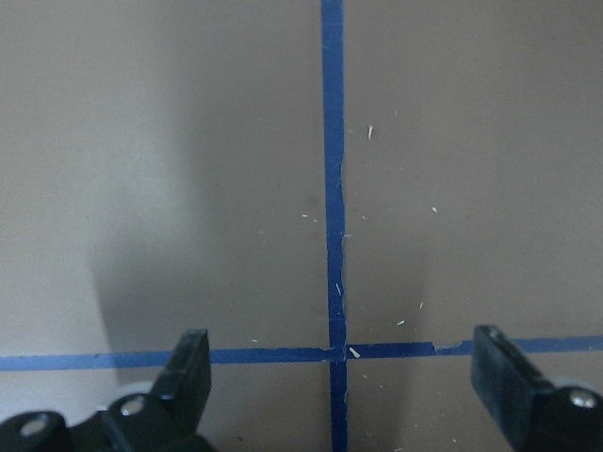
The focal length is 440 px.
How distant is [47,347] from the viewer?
25.3 cm

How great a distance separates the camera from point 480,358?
0.437ft

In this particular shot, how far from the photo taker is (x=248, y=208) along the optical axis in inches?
8.92

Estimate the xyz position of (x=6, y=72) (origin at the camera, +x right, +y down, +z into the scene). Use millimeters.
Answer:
(-144, -72, 208)

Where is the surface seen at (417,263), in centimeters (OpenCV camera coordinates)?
(5.8, 2.0, 23.5)

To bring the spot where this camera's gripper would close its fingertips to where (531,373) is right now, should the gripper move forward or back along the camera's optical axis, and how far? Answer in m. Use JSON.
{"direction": "back", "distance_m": 0.049}

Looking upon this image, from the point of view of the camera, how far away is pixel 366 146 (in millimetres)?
216

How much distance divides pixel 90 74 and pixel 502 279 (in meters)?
0.232

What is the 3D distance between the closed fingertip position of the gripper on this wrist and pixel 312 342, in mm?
96

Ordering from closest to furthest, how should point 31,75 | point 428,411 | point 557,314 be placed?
point 31,75 → point 557,314 → point 428,411

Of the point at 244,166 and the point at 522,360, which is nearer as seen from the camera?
the point at 522,360

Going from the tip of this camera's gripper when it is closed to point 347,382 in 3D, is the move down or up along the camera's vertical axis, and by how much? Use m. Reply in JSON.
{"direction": "down", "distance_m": 0.054}

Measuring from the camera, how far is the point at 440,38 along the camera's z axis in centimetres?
20.1

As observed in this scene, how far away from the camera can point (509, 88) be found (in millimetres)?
207

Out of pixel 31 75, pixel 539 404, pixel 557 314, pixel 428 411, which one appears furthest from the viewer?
pixel 428 411

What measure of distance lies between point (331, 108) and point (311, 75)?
0.70 inches

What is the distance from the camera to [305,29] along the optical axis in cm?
20.0

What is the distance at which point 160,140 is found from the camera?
0.711 ft

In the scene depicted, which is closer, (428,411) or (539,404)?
(539,404)

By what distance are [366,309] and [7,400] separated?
0.737 ft

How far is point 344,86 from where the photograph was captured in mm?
208

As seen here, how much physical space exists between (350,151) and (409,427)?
0.172 metres

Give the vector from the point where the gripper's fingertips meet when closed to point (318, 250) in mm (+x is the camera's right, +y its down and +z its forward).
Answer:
(-6, -25, 74)

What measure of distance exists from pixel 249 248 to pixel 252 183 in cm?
3.5

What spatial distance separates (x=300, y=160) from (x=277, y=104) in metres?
0.029

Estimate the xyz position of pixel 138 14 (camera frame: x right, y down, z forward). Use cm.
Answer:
(-7.8, -9.6, 19.9)

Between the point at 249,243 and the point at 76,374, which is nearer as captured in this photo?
the point at 249,243
